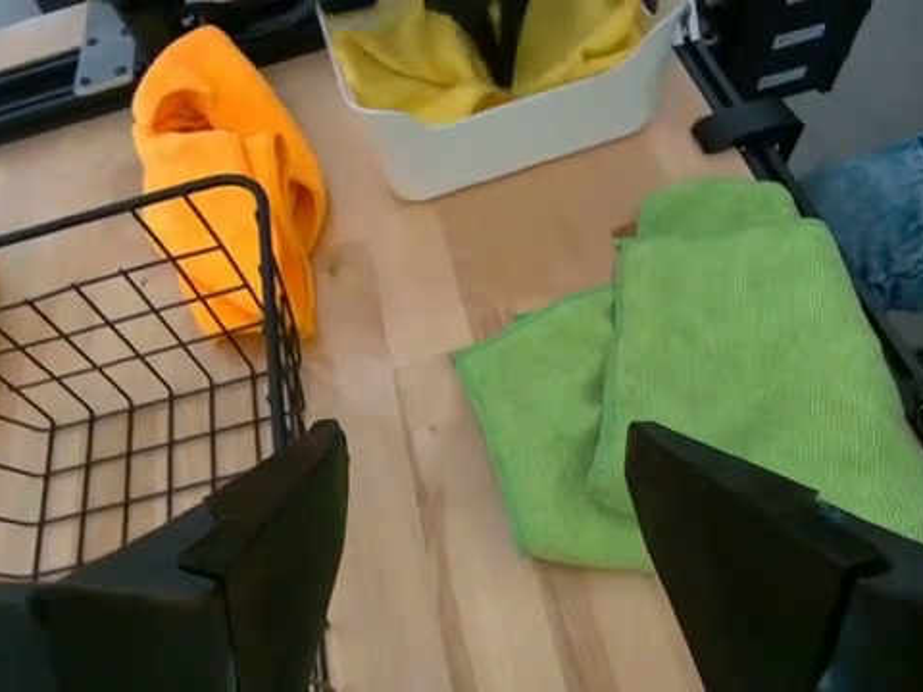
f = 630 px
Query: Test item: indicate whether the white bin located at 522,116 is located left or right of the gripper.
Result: right
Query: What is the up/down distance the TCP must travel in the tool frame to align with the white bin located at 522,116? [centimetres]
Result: up: 6.1 cm
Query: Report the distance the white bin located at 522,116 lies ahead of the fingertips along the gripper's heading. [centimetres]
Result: 29.0 cm
